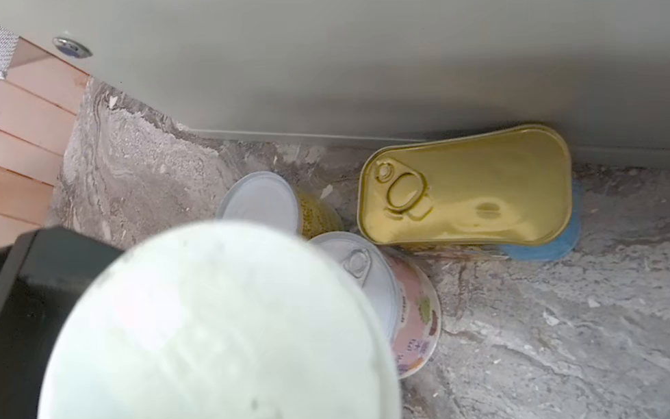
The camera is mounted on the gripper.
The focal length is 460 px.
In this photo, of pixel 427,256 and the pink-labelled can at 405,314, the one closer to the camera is the pink-labelled can at 405,314.
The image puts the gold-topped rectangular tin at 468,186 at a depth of 10.2 in.
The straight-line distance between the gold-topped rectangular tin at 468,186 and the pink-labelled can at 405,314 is 2.7 in.
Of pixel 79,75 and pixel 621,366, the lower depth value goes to pixel 621,366.
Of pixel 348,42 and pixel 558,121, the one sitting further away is pixel 558,121.
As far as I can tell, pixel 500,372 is 10.9 in from the camera.
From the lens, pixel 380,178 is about 11.1 in away.
